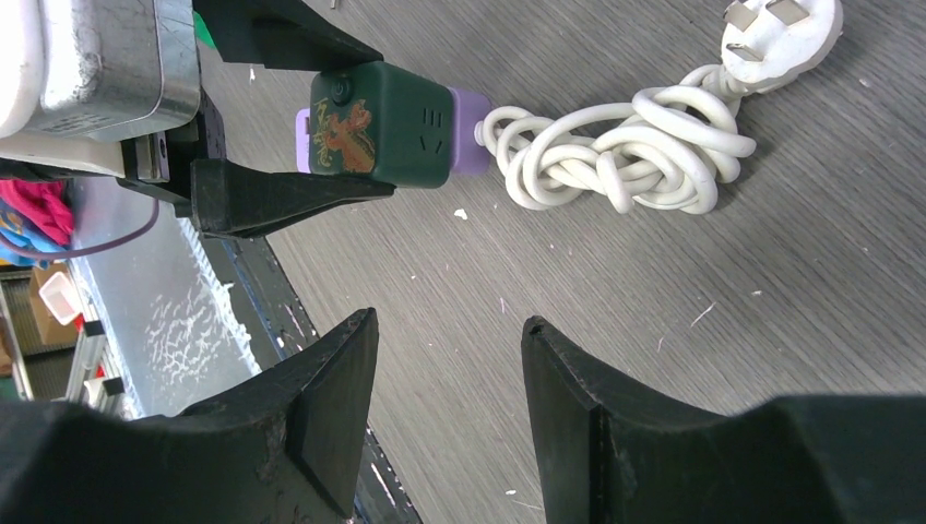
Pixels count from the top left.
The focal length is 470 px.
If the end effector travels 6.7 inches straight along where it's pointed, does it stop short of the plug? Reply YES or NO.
NO
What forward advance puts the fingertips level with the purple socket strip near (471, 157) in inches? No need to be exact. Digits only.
6
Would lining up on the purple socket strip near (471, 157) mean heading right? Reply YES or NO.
YES
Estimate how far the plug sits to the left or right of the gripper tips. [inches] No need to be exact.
4 right
